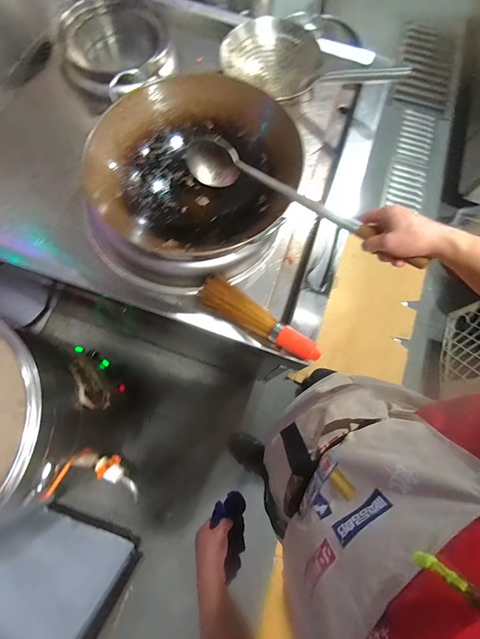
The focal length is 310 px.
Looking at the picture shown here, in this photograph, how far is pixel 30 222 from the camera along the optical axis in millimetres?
865

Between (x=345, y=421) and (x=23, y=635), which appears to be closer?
(x=345, y=421)

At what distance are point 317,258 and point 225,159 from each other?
31.4 cm

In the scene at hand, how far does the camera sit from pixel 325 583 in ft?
0.826

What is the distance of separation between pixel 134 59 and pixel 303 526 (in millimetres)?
1308

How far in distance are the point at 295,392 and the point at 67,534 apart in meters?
1.014

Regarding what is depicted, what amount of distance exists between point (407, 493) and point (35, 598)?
946 mm

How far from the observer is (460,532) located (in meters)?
0.205

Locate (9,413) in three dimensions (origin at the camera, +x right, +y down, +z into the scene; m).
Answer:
(-0.722, 0.296, 0.973)

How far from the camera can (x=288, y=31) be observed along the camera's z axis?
3.173 ft

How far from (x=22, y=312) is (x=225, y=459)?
107.0 cm

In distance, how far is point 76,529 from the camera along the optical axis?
106.7cm

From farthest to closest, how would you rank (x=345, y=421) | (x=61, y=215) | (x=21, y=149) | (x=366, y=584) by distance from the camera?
(x=21, y=149), (x=61, y=215), (x=345, y=421), (x=366, y=584)

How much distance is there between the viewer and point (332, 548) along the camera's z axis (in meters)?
0.268

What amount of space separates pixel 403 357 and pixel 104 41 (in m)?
1.753

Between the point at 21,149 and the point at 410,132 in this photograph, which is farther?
the point at 410,132

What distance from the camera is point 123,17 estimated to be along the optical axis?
0.930 meters

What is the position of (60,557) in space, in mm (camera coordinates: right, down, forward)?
(-523, 696, 907)

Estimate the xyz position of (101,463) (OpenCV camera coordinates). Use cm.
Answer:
(-45.0, 47.0, 101.1)

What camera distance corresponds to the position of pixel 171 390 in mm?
1514

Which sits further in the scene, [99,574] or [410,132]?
[410,132]

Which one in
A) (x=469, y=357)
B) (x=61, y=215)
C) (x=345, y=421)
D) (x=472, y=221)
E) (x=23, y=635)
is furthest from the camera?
(x=472, y=221)

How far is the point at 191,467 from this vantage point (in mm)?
1403
